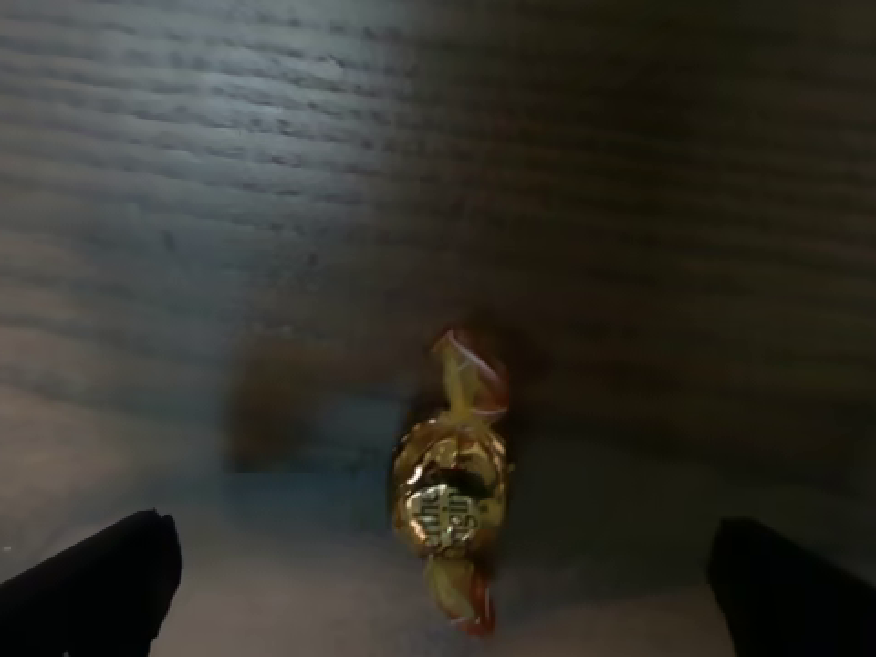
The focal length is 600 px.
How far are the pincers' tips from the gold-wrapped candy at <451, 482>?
My estimate: 0.8 cm.

